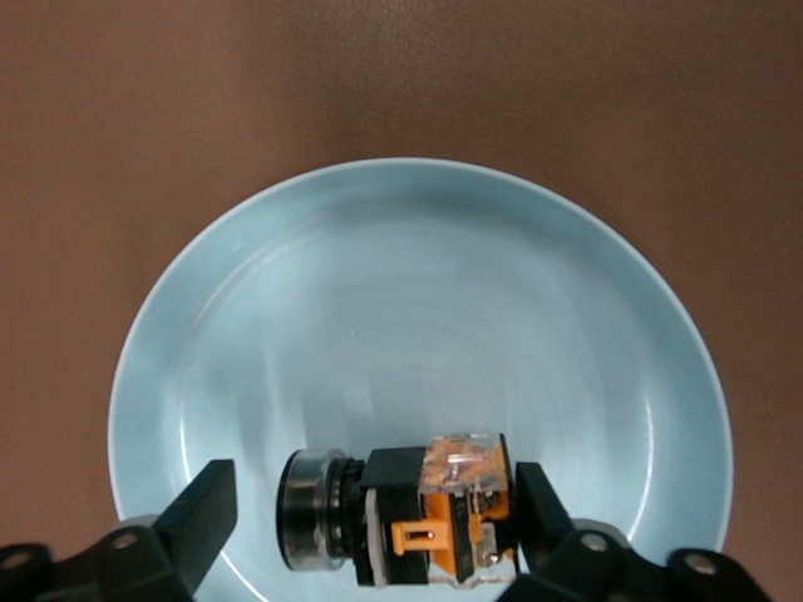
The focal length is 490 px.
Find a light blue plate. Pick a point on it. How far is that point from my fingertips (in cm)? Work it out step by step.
Where the fingertips would meet: at (374, 490), depth ≈ 16.4 cm
Light blue plate: at (389, 301), depth ≈ 15.0 cm
Ahead = object depth - fingertip depth = 15.0 - 16.4 = -1.4 cm
Right of the fingertips ≈ 0.5 cm
Down from the fingertips ≈ -6.4 cm
Total distance = √(ahead² + right² + down²) = √((-1.4)² + 0.5² + (-6.4)²) = 6.6 cm
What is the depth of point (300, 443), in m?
0.160
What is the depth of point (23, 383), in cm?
17.6
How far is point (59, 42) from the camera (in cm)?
15.8
